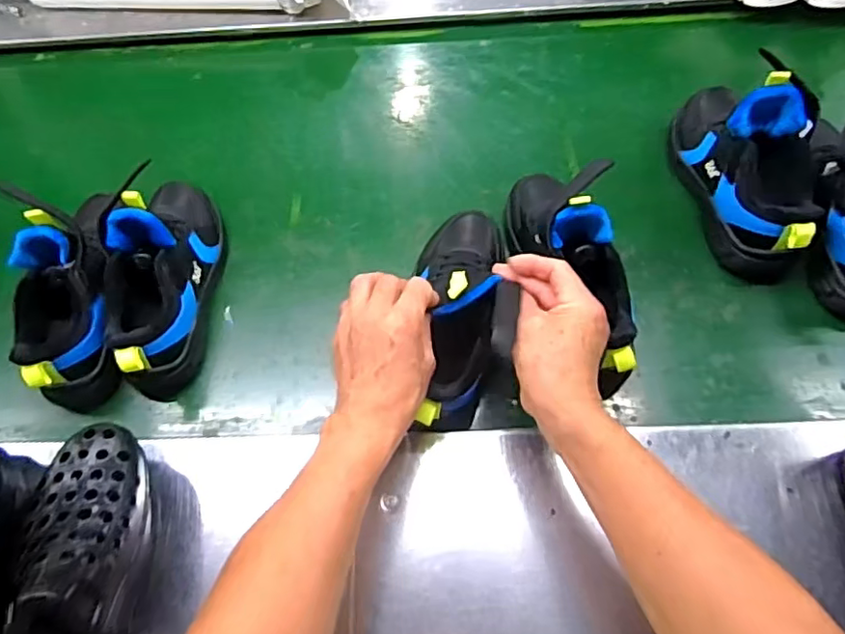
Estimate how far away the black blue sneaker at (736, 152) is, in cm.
62.5
